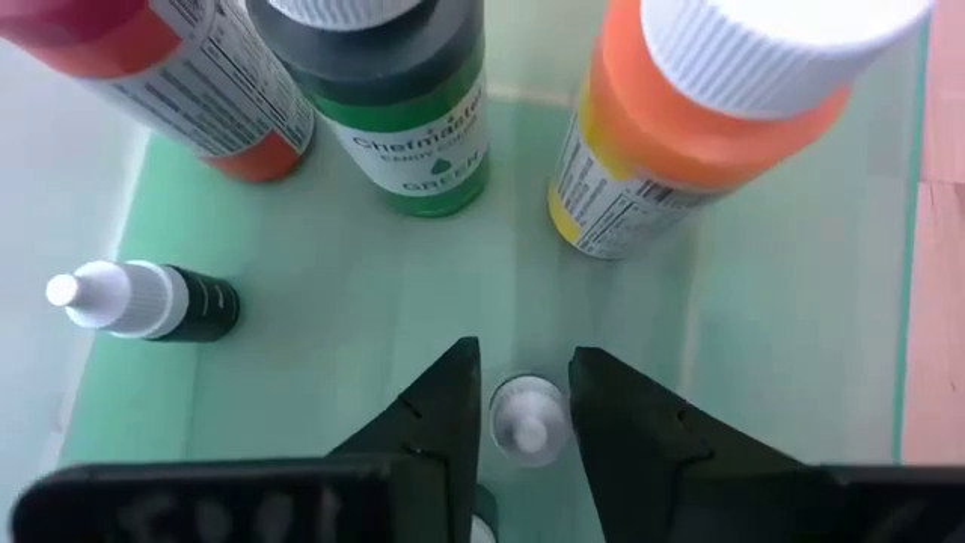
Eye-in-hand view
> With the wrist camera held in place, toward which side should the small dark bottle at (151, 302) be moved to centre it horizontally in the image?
Right
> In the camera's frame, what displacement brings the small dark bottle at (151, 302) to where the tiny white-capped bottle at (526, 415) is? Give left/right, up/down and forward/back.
0.08m to the right, then 0.02m down, then 0.01m back
